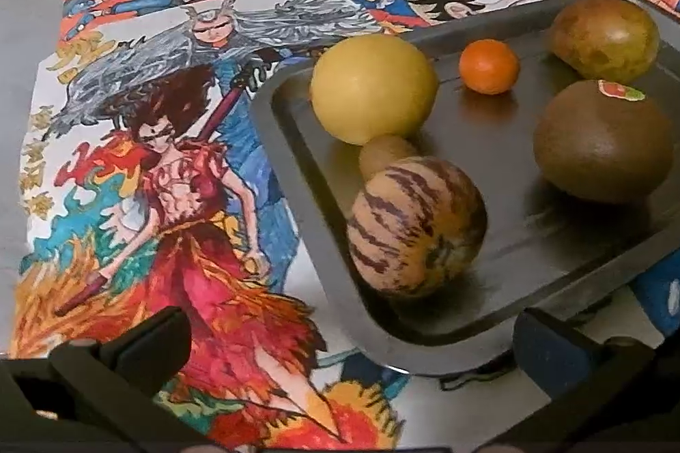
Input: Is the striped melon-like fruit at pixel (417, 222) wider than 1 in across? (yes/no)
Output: yes
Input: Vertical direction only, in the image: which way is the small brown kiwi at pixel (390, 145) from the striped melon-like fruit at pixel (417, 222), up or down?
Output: up
